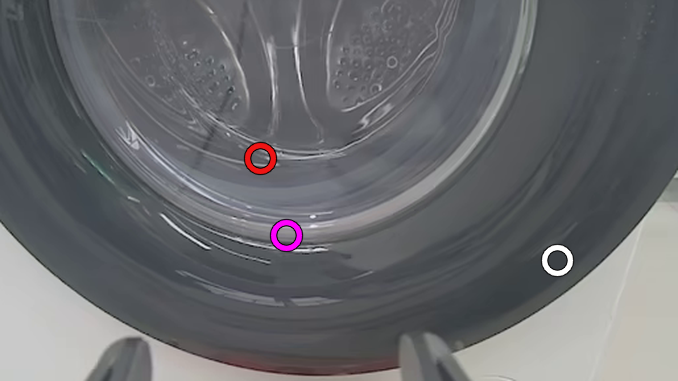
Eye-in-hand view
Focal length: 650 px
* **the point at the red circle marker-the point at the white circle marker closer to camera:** point at the white circle marker
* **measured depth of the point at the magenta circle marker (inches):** 18.4
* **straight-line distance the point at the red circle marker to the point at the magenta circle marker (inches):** 2.4
